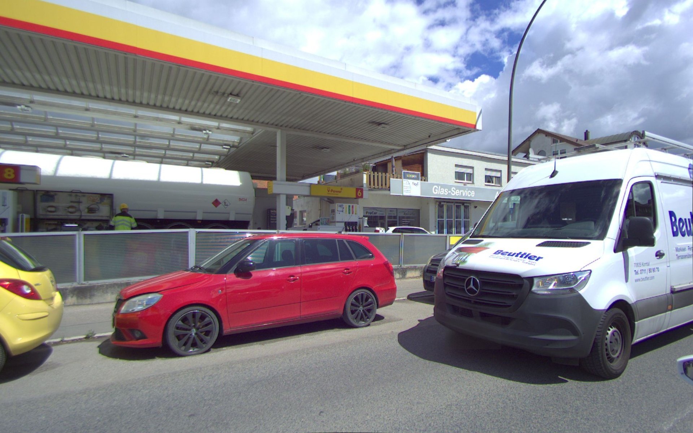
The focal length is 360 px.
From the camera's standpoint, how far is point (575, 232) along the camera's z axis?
13.4 feet

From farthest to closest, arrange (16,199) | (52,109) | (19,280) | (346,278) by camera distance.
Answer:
(52,109) > (16,199) > (346,278) > (19,280)

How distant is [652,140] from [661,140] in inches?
3.6

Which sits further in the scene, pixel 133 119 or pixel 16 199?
pixel 133 119

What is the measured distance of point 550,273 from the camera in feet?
12.0

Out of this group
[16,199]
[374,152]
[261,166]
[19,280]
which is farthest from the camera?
[261,166]

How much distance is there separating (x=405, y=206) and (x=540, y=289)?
2145 cm

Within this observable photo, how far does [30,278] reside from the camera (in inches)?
150

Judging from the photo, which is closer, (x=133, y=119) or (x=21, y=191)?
(x=21, y=191)

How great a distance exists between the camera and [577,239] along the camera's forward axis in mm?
3995

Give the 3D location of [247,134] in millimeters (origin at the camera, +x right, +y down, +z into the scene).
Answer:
(-4388, -3510, 15382)

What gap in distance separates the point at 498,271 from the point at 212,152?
18.0 meters

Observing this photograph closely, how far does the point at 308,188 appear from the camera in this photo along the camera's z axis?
14.0 meters

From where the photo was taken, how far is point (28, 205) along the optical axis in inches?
424

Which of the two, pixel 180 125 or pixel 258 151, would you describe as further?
pixel 258 151

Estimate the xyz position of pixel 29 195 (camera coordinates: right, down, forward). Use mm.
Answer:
(-9669, -693, 10731)

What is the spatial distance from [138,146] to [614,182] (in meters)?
20.8

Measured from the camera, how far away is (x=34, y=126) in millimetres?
15093

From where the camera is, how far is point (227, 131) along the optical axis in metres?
14.8

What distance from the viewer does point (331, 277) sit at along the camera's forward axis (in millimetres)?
5322

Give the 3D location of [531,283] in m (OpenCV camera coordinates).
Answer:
(1.97, 0.67, 3.84)

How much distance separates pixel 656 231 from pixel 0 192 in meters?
13.6

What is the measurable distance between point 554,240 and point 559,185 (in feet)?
4.72
